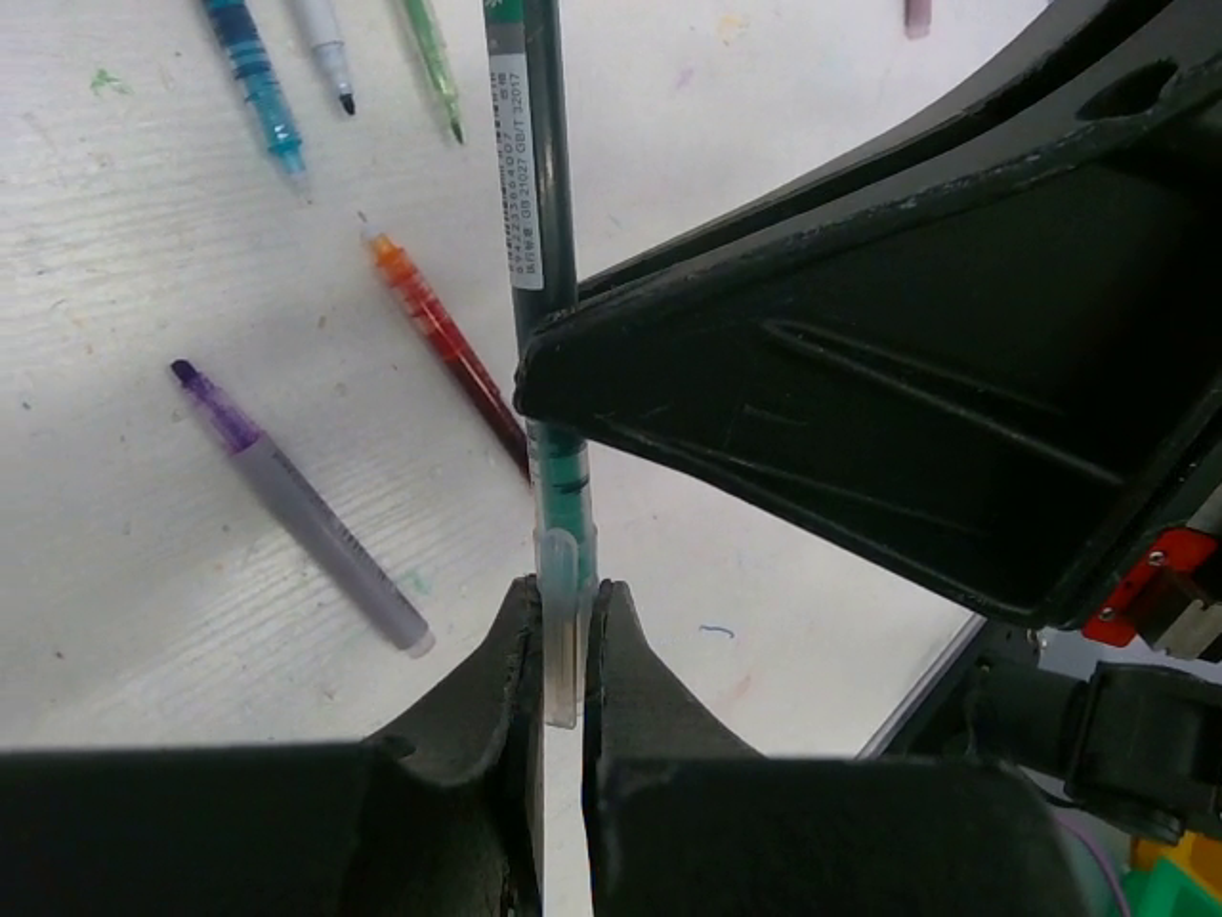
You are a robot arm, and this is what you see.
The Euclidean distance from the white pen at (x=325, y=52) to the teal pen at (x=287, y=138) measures three centimetres.
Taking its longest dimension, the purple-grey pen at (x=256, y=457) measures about eleven centimetres.
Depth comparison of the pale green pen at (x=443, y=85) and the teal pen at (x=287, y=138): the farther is the pale green pen.
